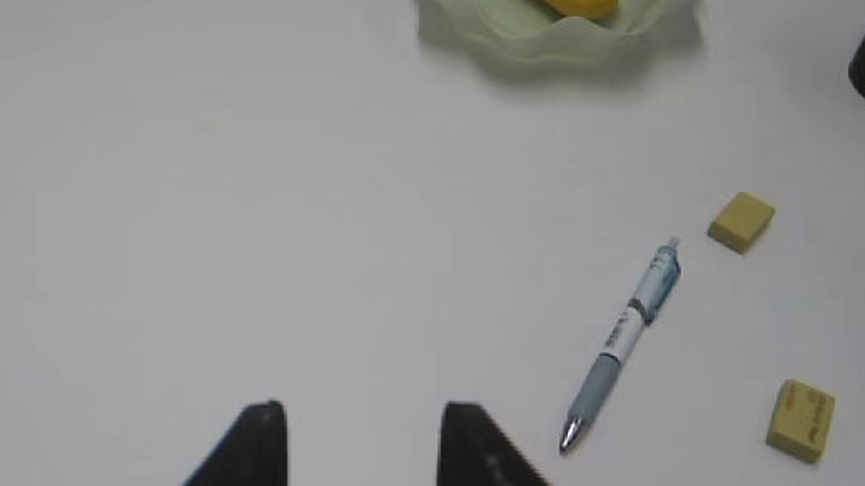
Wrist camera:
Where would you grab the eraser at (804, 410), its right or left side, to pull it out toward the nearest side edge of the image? right
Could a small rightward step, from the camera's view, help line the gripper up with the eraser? yes
